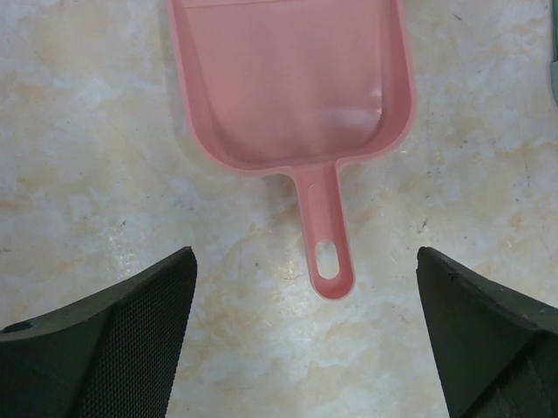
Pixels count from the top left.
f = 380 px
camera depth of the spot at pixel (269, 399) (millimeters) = 273
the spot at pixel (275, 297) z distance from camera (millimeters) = 264
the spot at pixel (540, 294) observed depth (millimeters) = 273
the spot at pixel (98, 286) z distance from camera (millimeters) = 258
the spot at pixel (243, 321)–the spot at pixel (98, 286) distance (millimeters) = 99
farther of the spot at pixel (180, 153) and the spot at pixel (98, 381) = spot at pixel (180, 153)
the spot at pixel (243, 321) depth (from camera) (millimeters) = 265
